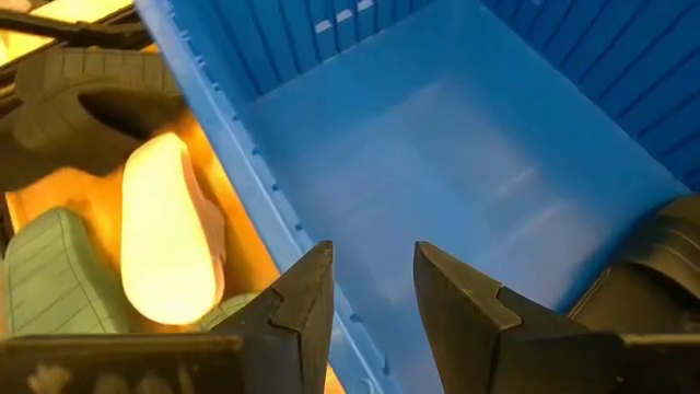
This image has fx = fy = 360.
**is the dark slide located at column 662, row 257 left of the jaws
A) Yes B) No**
B)

